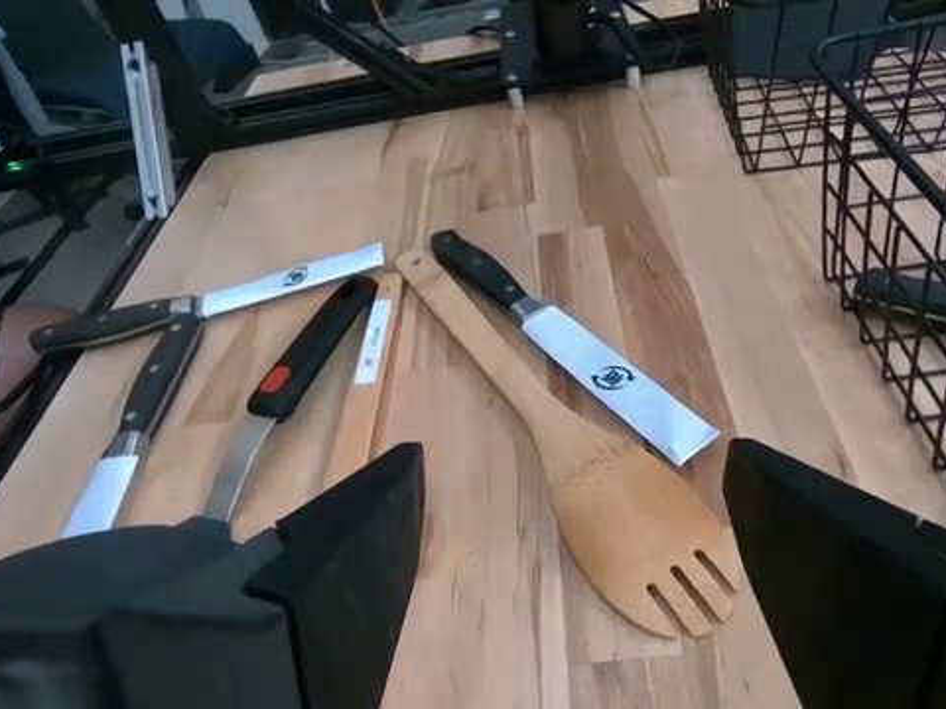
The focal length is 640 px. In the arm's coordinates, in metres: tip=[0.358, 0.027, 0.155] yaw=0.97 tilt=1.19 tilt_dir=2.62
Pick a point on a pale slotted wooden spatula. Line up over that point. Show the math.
Pale slotted wooden spatula: at (645, 534)
Where the gripper would land: below the image
Offset right in the image ~ 0.010 m
Offset up in the image ~ 0.081 m
Image right, in the arm's axes = (cos(yaw), sin(yaw)) = (cos(0.97), sin(0.97)) = (0.565, 0.825)
Image up, in the arm's axes = (-sin(yaw), cos(yaw)) = (-0.825, 0.565)
Move = offset right * image right + offset up * image up = 0.010 * (0.565, 0.825) + 0.081 * (-0.825, 0.565) = (-0.061, 0.054) m
Goal = tip + move = (0.358, 0.027) + (-0.061, 0.054) = (0.297, 0.081) m
Distance to move = sqrt((-0.061)**2 + 0.054**2) = 0.081 m
Lined up already (within 0.02 m)? 0.081 >= 0.02, so no
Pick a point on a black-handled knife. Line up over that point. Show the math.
Black-handled knife: at (290, 375)
Where the gripper would land: below the image
Offset right in the image ~ -0.167 m
Offset up in the image ~ 0.181 m
Image right, in the arm's axes = (cos(yaw), sin(yaw)) = (cos(0.97), sin(0.97)) = (0.565, 0.825)
Image up, in the arm's axes = (-sin(yaw), cos(yaw)) = (-0.825, 0.565)
Move = offset right * image right + offset up * image up = -0.167 * (0.565, 0.825) + 0.181 * (-0.825, 0.565) = (-0.244, -0.036) m
Goal = tip + move = (0.358, 0.027) + (-0.244, -0.036) = (0.114, -0.009) m
Distance to move = sqrt((-0.244)**2 + (-0.036)**2) = 0.247 m
Lined up already (within 0.02 m)? 0.247 >= 0.02, so no
